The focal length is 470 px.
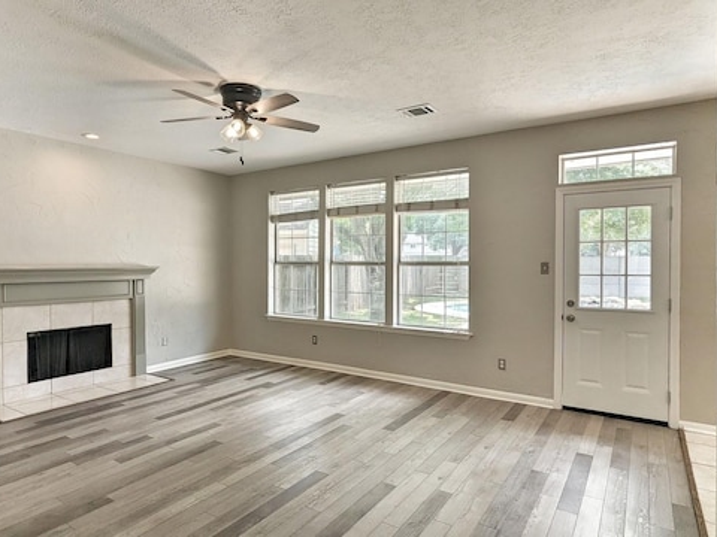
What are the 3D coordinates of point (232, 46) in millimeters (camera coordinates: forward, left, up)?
(2841, 786, 1373)

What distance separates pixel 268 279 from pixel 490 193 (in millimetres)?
3246

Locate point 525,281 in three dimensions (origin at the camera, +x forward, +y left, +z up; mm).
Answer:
(4714, -1624, -125)

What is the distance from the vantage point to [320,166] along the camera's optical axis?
19.8 feet

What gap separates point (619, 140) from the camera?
429 centimetres

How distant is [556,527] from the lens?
2579 millimetres

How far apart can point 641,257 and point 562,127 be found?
138 cm

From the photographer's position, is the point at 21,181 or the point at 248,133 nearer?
the point at 248,133

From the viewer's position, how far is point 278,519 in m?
2.54

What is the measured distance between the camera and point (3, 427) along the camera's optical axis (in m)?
3.75

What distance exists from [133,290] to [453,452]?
410cm

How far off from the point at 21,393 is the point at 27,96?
2867 mm

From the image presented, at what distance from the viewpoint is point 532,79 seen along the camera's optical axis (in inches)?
137

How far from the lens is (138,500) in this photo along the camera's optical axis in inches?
105

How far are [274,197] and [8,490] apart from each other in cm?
457

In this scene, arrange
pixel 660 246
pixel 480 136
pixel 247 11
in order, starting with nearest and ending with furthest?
pixel 247 11, pixel 660 246, pixel 480 136

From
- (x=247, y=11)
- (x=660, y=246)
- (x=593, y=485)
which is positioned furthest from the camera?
(x=660, y=246)

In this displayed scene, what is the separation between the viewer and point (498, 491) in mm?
2933

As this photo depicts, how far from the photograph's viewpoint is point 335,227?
609 centimetres

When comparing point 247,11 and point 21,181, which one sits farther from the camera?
point 21,181

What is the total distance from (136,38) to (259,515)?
2863 mm

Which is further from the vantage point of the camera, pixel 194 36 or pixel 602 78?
pixel 602 78

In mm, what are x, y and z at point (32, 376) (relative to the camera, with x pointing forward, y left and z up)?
(4556, 3345, -1109)
